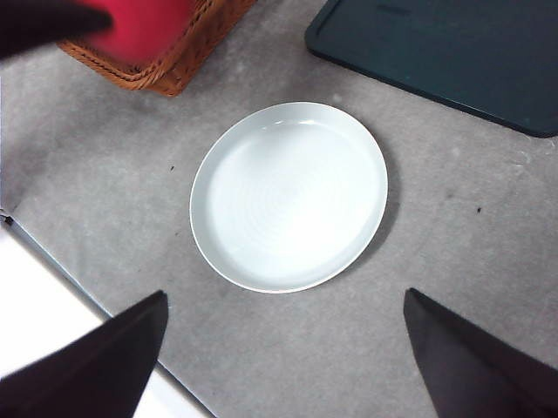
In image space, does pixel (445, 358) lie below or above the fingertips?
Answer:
Below.
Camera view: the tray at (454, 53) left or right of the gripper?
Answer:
right
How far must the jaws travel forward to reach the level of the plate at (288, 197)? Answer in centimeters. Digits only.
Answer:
24.2
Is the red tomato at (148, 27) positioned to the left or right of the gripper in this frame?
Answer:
left
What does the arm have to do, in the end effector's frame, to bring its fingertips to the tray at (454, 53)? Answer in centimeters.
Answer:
15.7 to the right, 7.3 up and 29.2 forward
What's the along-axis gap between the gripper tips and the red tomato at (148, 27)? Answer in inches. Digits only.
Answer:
6.3
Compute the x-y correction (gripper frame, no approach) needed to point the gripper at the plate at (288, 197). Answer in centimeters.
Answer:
0.2 to the right and 5.2 down
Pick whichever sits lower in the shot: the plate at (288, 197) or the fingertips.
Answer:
The fingertips.
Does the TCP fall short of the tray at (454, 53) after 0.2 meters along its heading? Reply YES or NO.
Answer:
YES.
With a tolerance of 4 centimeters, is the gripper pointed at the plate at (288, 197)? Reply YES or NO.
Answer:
NO.
